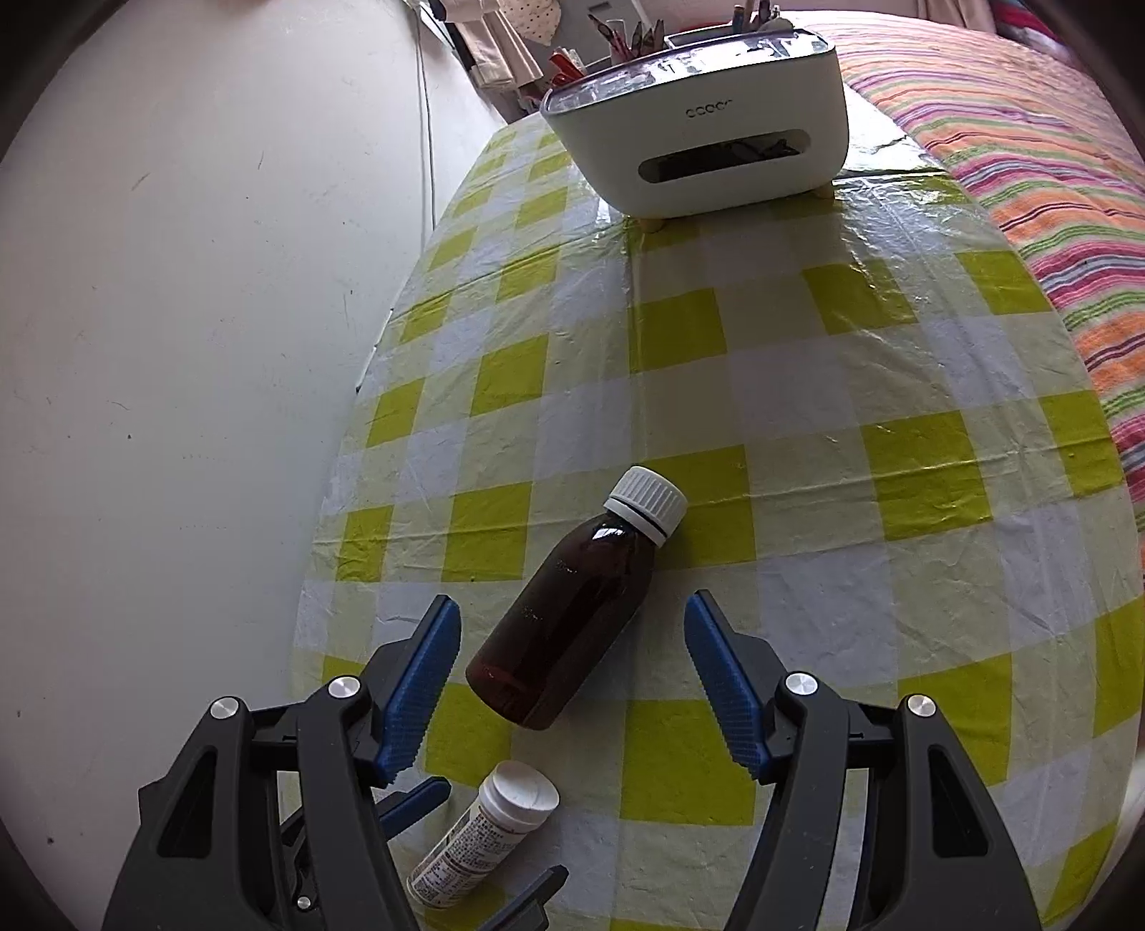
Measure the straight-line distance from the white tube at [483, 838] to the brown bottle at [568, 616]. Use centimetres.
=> 11.1 centimetres
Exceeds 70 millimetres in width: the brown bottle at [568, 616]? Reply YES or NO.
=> NO
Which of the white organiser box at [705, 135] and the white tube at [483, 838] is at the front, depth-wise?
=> the white tube
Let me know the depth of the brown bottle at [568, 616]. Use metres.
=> 0.160 metres
